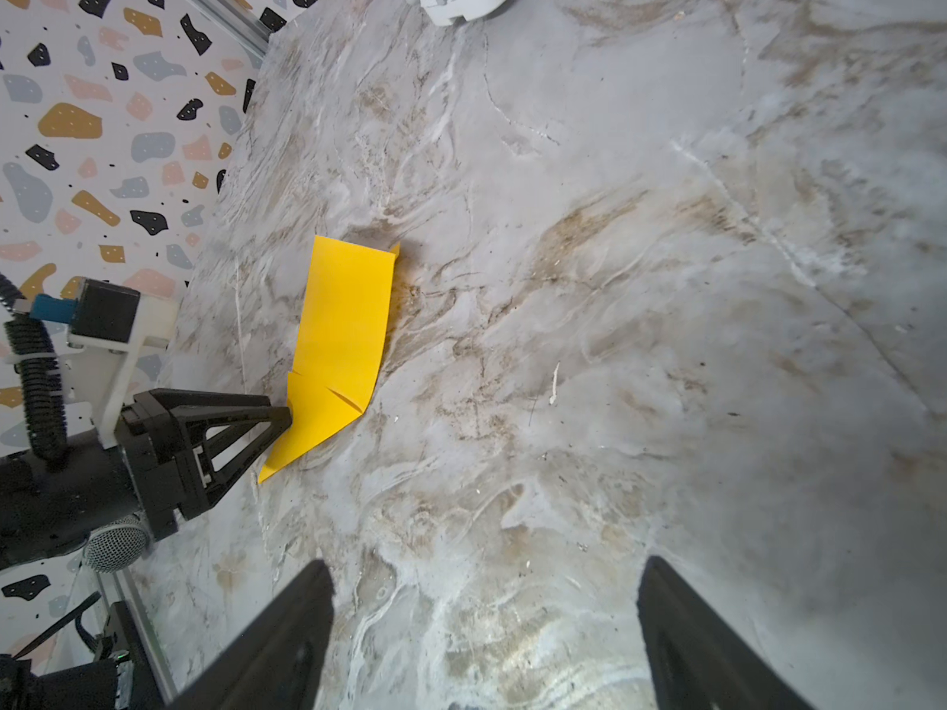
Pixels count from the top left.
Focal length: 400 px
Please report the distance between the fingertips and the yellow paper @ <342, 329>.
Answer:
roughly 22.9 cm
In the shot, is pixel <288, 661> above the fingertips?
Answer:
no
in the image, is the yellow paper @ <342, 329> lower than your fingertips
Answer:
no
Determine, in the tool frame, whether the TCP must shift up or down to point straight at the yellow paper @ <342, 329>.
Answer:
down
